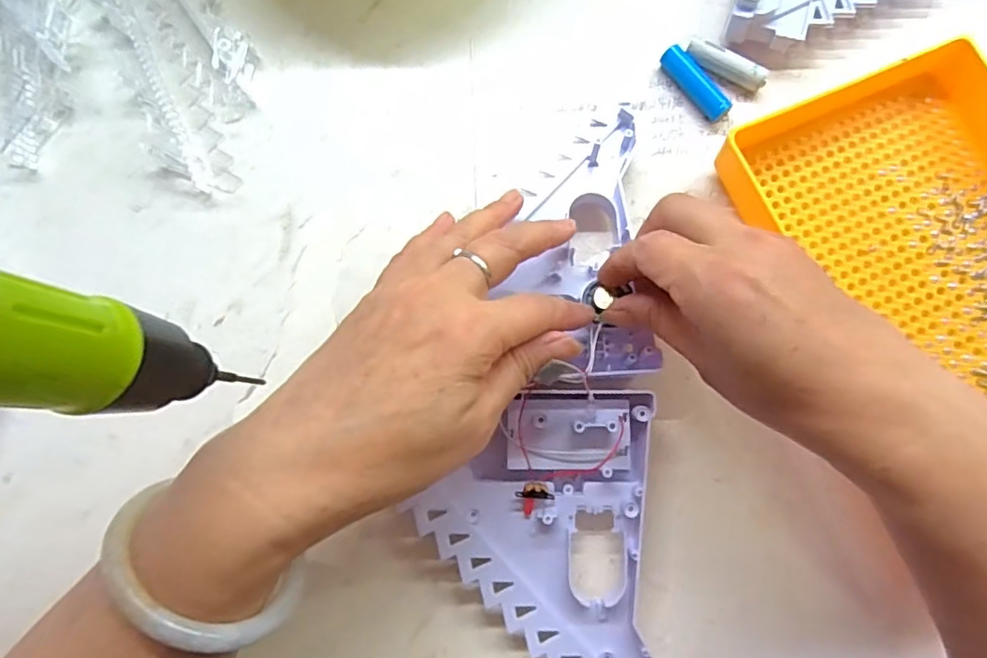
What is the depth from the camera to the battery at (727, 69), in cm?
34.5
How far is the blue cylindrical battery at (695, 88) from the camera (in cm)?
34.3
